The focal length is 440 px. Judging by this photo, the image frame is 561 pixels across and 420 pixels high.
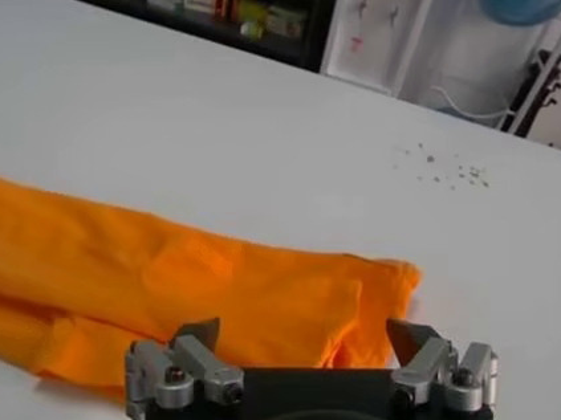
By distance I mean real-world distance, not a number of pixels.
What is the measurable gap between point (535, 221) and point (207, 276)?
0.36 meters

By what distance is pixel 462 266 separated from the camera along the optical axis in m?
0.39

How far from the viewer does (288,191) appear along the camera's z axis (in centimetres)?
43.2

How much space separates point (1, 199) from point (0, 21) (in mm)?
425

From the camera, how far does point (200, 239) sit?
0.34 meters

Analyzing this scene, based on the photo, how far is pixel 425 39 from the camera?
1782 millimetres

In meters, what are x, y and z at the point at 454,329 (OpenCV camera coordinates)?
(0.135, 0.093, 0.332)

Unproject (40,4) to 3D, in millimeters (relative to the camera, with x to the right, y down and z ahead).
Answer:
(-378, -323, 692)

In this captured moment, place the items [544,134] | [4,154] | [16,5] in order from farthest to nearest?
[544,134] > [16,5] > [4,154]

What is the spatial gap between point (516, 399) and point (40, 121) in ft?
1.62

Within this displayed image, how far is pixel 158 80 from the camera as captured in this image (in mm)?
564

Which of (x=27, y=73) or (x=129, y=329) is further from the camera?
(x=27, y=73)

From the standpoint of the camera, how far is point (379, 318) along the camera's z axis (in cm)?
32.0

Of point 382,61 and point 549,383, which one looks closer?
point 549,383

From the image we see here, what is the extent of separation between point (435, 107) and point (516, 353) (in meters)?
1.65

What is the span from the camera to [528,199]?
501 mm

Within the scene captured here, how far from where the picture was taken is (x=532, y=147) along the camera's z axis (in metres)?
0.61

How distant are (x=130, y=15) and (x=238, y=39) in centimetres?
51.3

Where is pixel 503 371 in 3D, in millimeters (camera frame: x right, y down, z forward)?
(162, 118, 310)

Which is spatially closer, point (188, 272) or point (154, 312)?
point (154, 312)

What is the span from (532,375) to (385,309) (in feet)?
0.38

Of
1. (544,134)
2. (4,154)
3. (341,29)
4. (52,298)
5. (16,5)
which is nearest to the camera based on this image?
(52,298)

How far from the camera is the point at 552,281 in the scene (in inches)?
15.61
